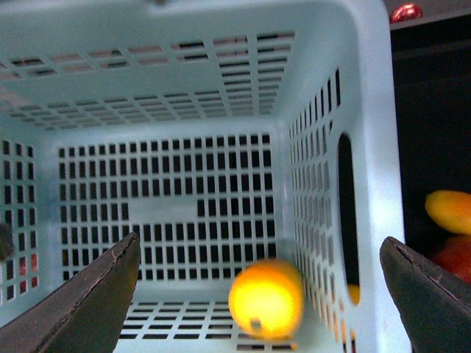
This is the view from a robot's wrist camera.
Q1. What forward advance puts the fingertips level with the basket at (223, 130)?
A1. About 26.8 cm, forward only.

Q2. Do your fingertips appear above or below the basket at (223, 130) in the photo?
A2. The fingertips appear below the basket at (223, 130) in the photo.

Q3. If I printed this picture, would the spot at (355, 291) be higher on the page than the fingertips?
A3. No.

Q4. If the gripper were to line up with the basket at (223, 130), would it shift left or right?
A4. Easy: left.

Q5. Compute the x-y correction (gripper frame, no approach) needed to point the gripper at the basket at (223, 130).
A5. You'd move 2.4 cm left and 5.9 cm down.

